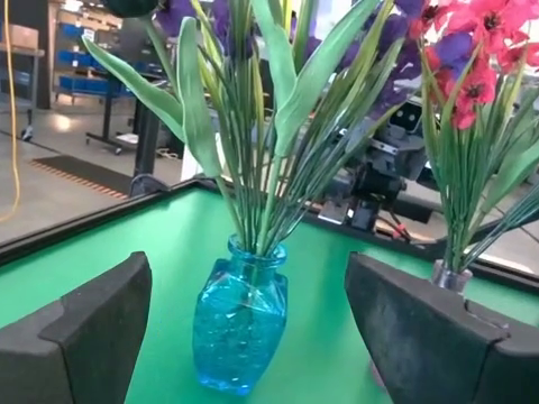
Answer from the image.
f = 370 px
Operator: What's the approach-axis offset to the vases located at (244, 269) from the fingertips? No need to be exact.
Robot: 14 centimetres
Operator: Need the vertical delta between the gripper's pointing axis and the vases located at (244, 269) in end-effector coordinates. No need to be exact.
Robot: Down by 8 centimetres
